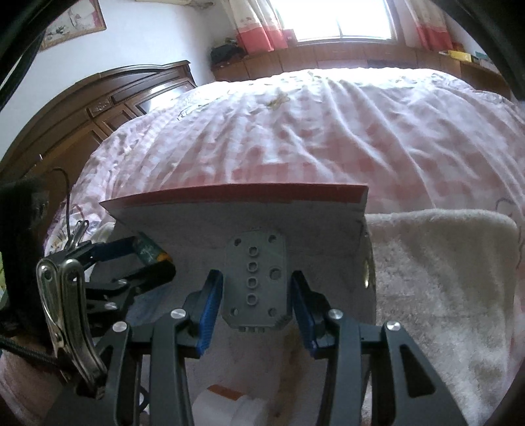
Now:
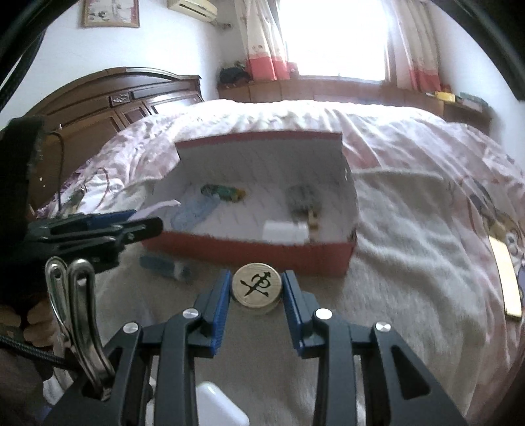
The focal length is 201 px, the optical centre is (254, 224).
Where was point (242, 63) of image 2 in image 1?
[233, 39]
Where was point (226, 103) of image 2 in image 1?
[218, 86]
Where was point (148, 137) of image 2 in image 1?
[122, 152]
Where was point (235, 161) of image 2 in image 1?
[174, 227]
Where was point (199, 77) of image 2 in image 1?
[187, 62]
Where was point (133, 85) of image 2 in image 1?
[112, 88]
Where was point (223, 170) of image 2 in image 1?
[167, 234]
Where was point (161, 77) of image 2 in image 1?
[142, 72]
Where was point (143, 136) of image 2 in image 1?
[117, 152]
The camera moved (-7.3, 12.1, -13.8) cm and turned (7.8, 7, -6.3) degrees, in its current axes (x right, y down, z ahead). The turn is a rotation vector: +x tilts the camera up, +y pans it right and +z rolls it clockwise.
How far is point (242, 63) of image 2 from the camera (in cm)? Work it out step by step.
Same point in image 1: (233, 39)
Lens distortion: too large to triangulate
Estimated depth ≈ 206.1 cm
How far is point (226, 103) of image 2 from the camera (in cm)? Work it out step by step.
Same point in image 1: (218, 86)
Lens distortion: too large to triangulate
Estimated depth ≈ 123.3 cm
